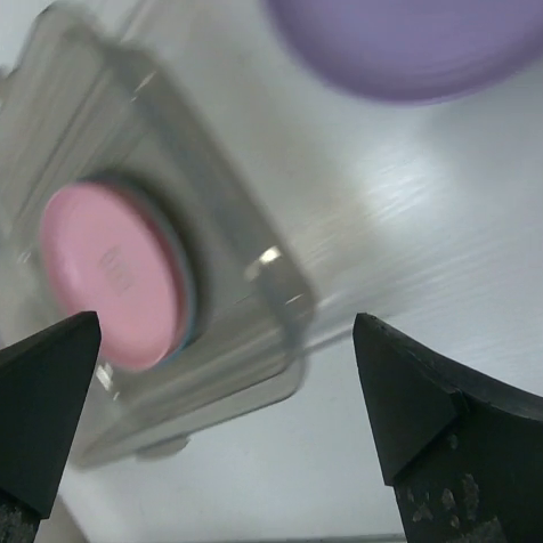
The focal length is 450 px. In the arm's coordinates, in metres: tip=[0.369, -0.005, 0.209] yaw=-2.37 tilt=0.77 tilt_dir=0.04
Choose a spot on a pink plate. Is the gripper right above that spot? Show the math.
Pink plate: at (111, 275)
Where the gripper would land: (404, 205)
Gap right in the picture: about -0.289 m
Gap up in the picture: about -0.116 m
Picture right, in the arm's axes = (cos(yaw), sin(yaw)) = (cos(-2.37), sin(-2.37)) = (-0.717, -0.697)
Picture up, in the arm's axes = (-sin(yaw), cos(yaw)) = (0.697, -0.717)
Move = gap right * picture right + gap up * picture up = -0.289 * (-0.717, -0.697) + (-0.116) * (0.697, -0.717) = (0.126, 0.285) m
Goal = tip + move = (0.369, -0.005) + (0.126, 0.285) = (0.495, 0.280) m
Length of the move = sqrt(0.126^2 + 0.285^2) = 0.312 m
Lined up (within 0.02 m)? 0.312 >= 0.02, so no
